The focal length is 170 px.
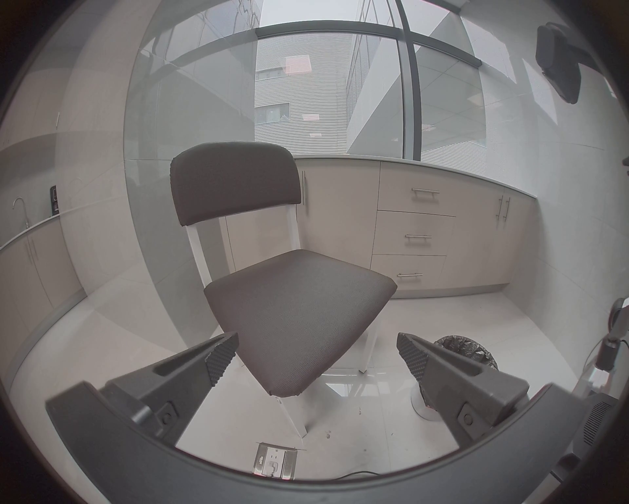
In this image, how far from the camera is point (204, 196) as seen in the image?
35.4 cm

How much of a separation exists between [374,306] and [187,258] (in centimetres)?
70.0

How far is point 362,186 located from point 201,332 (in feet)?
3.278

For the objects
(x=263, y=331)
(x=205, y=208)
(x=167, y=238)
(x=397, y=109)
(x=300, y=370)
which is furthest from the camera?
(x=397, y=109)

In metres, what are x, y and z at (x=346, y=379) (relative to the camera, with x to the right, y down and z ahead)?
(0.126, 0.495, 0.562)

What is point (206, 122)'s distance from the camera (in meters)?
0.583

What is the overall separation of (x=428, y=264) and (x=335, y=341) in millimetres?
847

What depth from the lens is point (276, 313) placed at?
30.2 centimetres

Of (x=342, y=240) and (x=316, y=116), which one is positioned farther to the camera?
(x=316, y=116)

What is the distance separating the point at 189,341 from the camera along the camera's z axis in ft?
1.879

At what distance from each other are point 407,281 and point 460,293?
54.2 cm

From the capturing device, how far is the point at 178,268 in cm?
54.6

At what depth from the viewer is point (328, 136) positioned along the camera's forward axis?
113.1cm

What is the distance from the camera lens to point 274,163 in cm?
47.6

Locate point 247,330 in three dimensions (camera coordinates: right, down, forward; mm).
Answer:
(-111, 131, 259)

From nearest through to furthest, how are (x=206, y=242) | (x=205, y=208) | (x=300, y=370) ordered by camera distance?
(x=300, y=370) → (x=205, y=208) → (x=206, y=242)

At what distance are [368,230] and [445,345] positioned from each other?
1.883 feet

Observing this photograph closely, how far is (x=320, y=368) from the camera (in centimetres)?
21.1

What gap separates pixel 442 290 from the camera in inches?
37.99

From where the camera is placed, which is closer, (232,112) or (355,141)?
(232,112)

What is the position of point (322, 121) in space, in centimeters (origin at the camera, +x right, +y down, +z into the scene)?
(6.2, -98.4, 108.6)

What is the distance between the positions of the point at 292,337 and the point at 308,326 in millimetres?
37

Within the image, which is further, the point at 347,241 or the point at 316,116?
the point at 316,116
